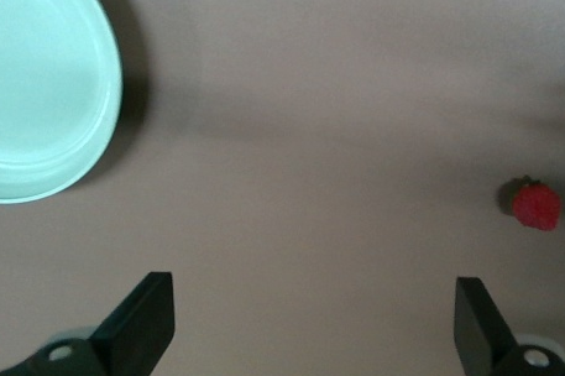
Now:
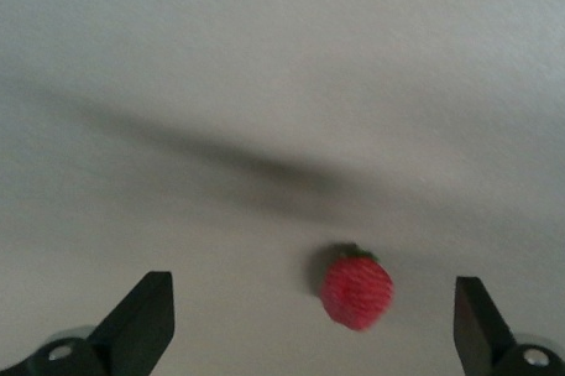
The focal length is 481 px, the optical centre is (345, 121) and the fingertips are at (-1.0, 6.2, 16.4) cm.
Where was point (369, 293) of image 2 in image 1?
[549, 207]
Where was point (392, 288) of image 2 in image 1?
[556, 204]
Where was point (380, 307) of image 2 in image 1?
[556, 214]
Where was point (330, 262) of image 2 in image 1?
[515, 190]
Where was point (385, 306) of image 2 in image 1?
[559, 214]
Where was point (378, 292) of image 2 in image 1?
[554, 206]
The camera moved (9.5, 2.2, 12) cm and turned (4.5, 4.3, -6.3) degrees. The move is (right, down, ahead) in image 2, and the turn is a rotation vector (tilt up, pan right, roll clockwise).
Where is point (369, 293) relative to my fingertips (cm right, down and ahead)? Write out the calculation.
Same point in image 1: (549, 207)
Lens distortion: small
Corrected for the turn = (549, 207) rotated by (-4.5, -4.3, 6.3) degrees = (499, 263)
Shift in x = 499 - 369 = 130 px
Pixels from centre = 499 - 345 = 154 px
Depth = (focal length * move right - pixels from centre * move ahead) / shift = (481 * 9.5 - 154 * 12) / 130 = (4569.5 - 1848) / 130 = 2721.5 / 130 = 20.9 cm
Right of the camera = (x - centre x) * depth / focal length = (369 - 345) * 20.9 / 481 = 1.0 cm
Down from the camera = (y - centre y) * depth / focal length = (293 - 121) * 20.9 / 481 = 7.5 cm
From the fingertips = (right, down, depth) - fingertips = (1.0, 7.5, 20.9) - (-1.0, 6.2, 16.4) = (2.0, 1.3, 4.5) cm
Between the fingers? no
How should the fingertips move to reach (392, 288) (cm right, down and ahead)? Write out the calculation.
Same point in image 1: (556, 204)
Lens distortion: small
Corrected for the turn = (556, 204) rotated by (-4.5, -4.3, 6.3) degrees = (506, 261)
Shift in x = 506 - 392 = 114 px
Pixels from centre = 506 - 345 = 161 px
Depth = (focal length * move right - pixels from centre * move ahead) / shift = (481 * 9.5 - 161 * 12) / 114 = (4569.5 - 1932) / 114 = 2637.5 / 114 = 23.1 cm
Right of the camera = (x - centre x) * depth / focal length = (392 - 345) * 23.1 / 481 = 2.3 cm
Down from the camera = (y - centre y) * depth / focal length = (288 - 121) * 23.1 / 481 = 8.0 cm
From the fingertips = (right, down, depth) - fingertips = (2.3, 8.0, 23.1) - (-1.0, 6.2, 16.4) = (3.3, 1.8, 6.7) cm
Between the fingers? no
